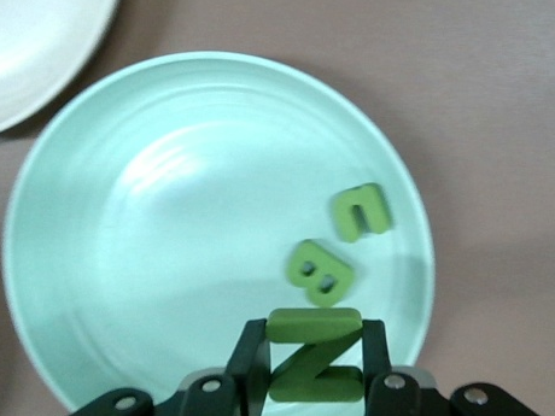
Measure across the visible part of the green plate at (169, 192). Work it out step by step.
True size ≈ 19.3 cm
Edges: (4, 251), (417, 191)
Size in pixels = √((417 − 4)² + (251 − 191)²) = 417 px
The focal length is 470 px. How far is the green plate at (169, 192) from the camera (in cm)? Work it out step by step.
Distance from the camera = focal length × true size / size in pixels = 470 × 19.3 / 417 = 21.8 cm
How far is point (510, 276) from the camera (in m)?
0.231
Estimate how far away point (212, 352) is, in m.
0.240
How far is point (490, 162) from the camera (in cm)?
22.5
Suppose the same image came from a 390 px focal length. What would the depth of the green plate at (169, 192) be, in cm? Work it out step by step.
Distance from the camera = focal length × true size / size in pixels = 390 × 19.3 / 417 = 18.1 cm
